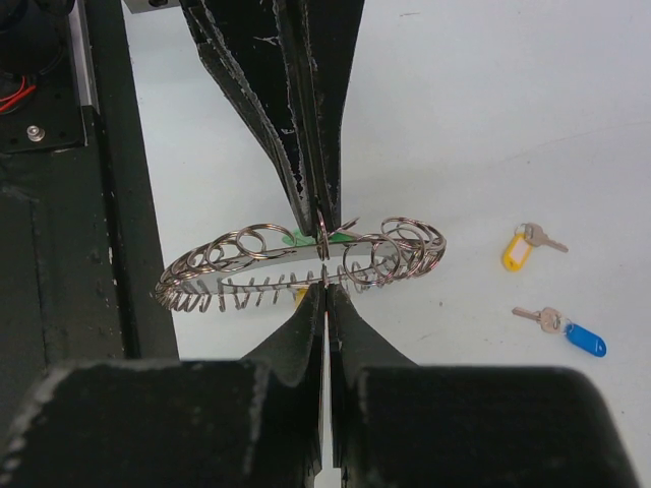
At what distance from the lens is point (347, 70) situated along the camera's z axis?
0.345ft

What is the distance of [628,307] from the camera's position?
16.64 inches

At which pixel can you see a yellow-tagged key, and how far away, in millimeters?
(519,249), 412 millimeters

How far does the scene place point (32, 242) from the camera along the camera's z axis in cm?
34.2

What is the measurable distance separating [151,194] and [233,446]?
1.277 feet

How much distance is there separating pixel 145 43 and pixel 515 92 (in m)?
0.412

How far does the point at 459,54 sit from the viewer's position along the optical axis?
462 millimetres

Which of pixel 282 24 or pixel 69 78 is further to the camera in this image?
pixel 69 78

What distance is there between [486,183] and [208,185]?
11.47 inches

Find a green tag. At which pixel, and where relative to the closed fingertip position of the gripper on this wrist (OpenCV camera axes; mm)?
[298, 238], offset (-11, -20, 1)

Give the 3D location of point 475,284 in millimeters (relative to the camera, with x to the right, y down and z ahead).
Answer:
(147, 38, 402)

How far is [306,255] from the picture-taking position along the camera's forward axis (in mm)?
152

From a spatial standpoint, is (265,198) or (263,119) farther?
(265,198)

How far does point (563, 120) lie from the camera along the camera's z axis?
46.5cm

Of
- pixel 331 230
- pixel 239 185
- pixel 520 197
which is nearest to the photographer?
pixel 331 230

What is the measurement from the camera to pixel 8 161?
35.4cm

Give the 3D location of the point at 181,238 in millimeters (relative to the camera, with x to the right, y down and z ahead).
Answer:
(-138, -8, 368)

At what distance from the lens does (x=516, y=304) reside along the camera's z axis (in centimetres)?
40.4

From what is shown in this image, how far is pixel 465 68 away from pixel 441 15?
74 millimetres
